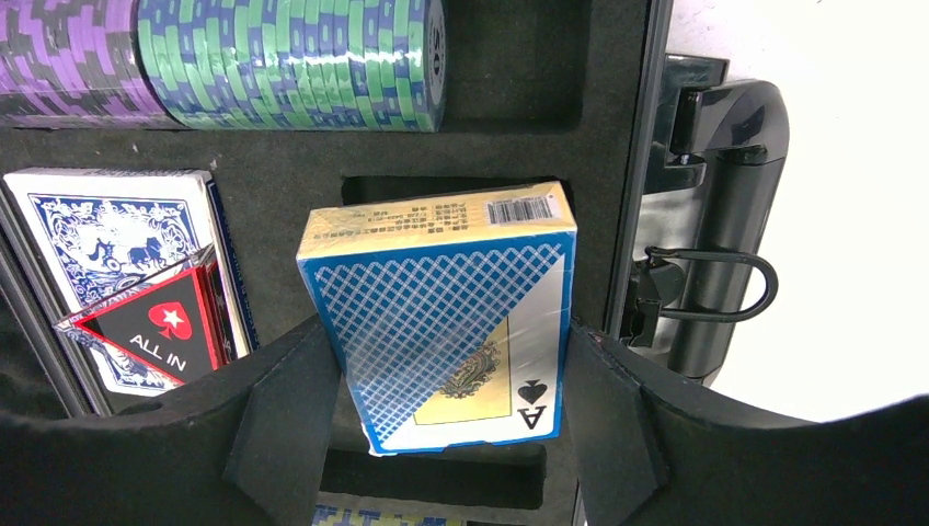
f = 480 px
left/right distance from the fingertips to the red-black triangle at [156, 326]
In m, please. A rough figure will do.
Left: 0.10 m
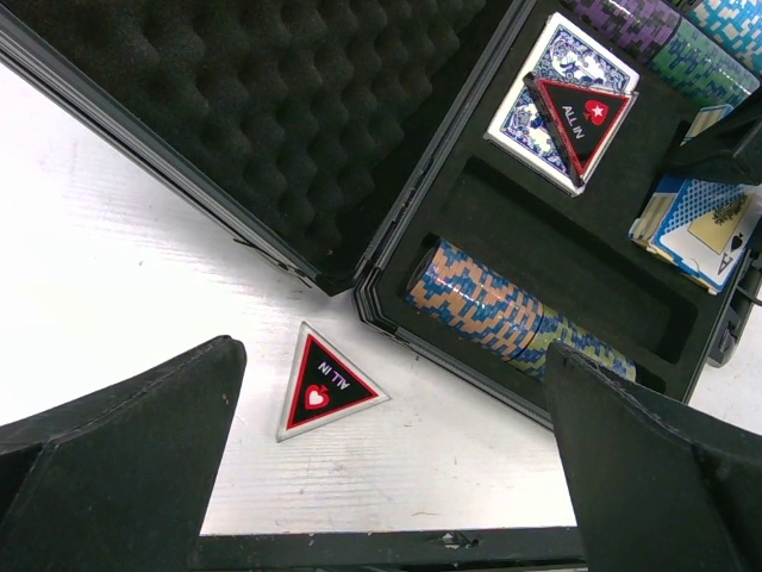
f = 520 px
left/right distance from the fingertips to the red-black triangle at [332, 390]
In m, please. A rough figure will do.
Left: 0.04 m
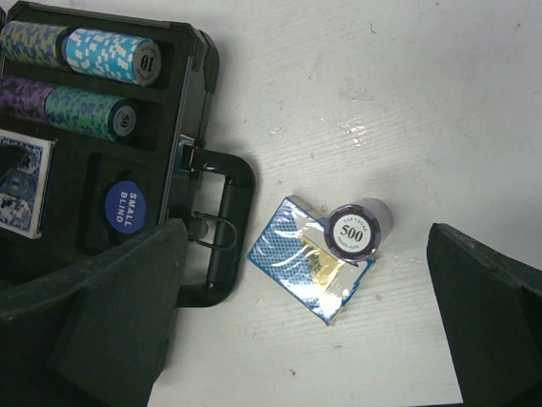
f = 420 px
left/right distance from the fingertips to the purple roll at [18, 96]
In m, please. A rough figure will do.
Left: 0.26 m
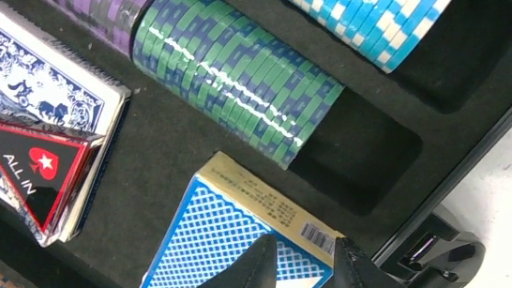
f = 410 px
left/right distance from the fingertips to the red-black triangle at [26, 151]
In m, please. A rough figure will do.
Left: 0.12 m
